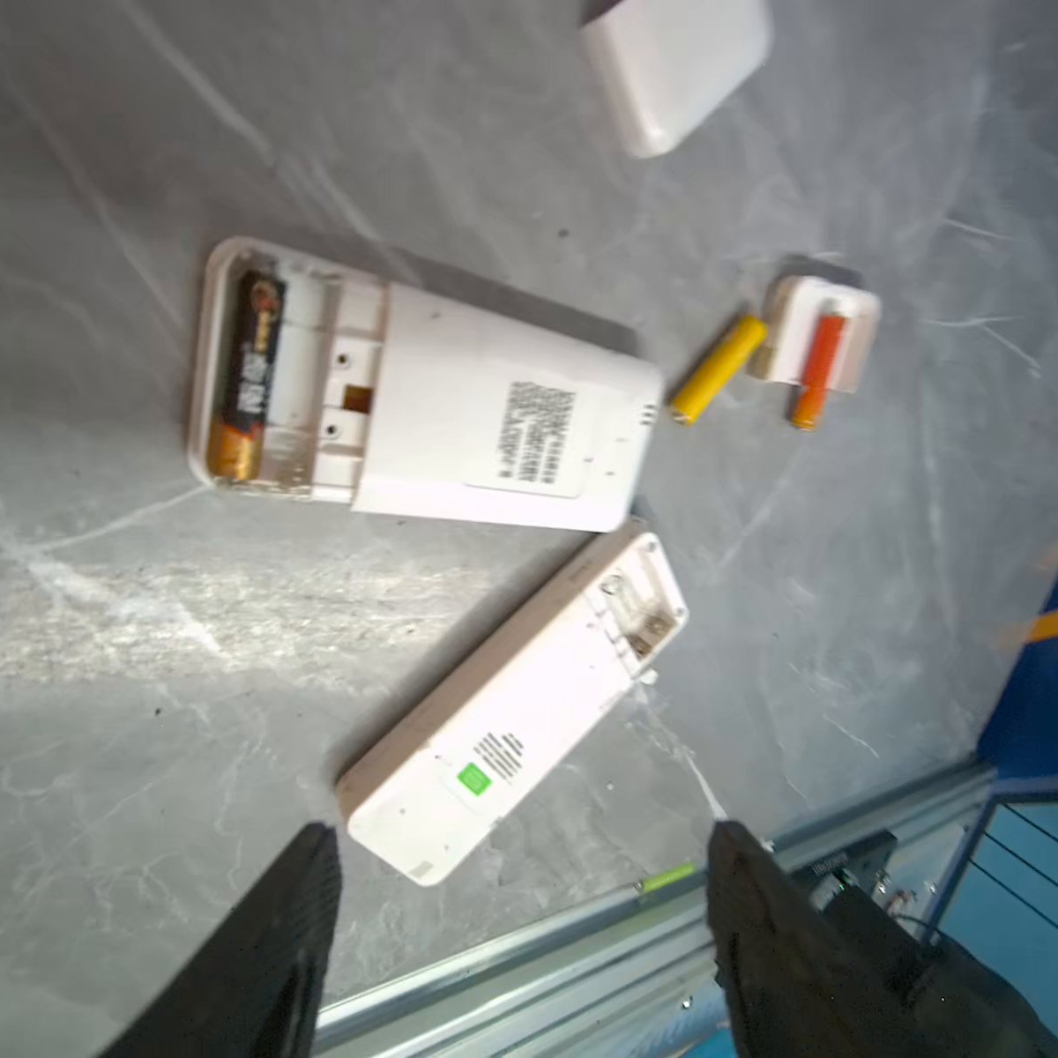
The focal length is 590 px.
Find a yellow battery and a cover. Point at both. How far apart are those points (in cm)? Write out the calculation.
Yellow battery: pixel (719, 368), depth ≈ 20.7 cm
Cover: pixel (790, 320), depth ≈ 21.8 cm
Gap in the image plane ≈ 3.5 cm
Depth gap = 21.8 - 20.7 = 1.1 cm
Distance = sqrt(gap in the image plane^2 + depth gap^2) = sqrt(3.5^2 + 1.1^2) = 3.7 cm
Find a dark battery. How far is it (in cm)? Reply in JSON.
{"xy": [245, 376], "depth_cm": 13.1}
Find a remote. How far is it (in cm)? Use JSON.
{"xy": [433, 404], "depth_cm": 15.0}
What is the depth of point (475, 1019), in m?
0.288
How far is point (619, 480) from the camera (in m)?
0.188
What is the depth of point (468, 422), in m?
0.156
